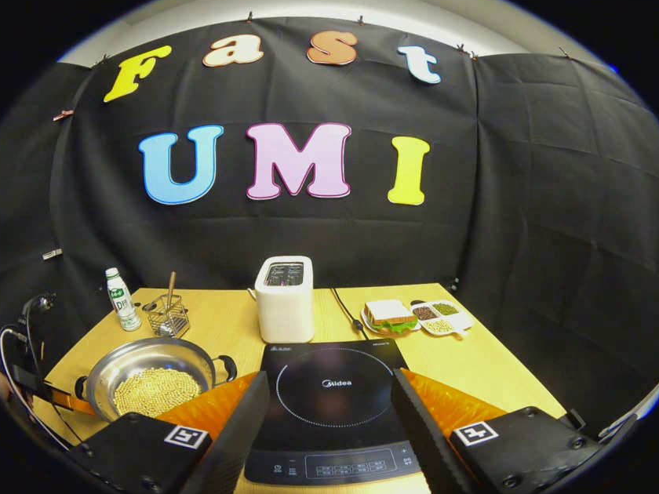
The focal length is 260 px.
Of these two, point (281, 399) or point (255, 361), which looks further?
point (255, 361)

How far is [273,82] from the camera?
0.729 metres

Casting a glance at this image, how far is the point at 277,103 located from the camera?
2.506 ft

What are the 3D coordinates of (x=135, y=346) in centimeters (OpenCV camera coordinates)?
(-41.9, 23.2, 37.2)

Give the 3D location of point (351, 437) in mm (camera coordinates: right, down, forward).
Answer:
(33, 308, 257)

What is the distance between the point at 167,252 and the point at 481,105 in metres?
1.549

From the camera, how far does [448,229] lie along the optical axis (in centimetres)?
103.5

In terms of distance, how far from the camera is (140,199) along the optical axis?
74.4cm

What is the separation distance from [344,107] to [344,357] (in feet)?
3.019

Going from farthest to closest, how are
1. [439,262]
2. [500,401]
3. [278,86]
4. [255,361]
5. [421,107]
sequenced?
[439,262] → [421,107] → [278,86] → [255,361] → [500,401]

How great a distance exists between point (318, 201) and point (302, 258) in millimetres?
318

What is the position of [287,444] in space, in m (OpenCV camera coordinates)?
(-0.060, 0.313, 0.241)

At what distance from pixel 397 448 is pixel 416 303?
54.1 centimetres

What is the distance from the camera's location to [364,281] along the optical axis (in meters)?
1.035

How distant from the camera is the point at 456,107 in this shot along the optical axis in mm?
845

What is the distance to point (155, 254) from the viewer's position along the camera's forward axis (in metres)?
0.811

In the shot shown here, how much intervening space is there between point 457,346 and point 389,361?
0.214 m

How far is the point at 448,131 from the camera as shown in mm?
884

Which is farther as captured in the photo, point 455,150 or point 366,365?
point 455,150

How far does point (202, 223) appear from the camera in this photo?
84.6 cm

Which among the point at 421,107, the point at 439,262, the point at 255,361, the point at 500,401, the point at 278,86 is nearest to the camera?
the point at 500,401

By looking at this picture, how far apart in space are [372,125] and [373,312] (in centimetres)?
75.4

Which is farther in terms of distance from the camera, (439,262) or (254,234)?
(439,262)
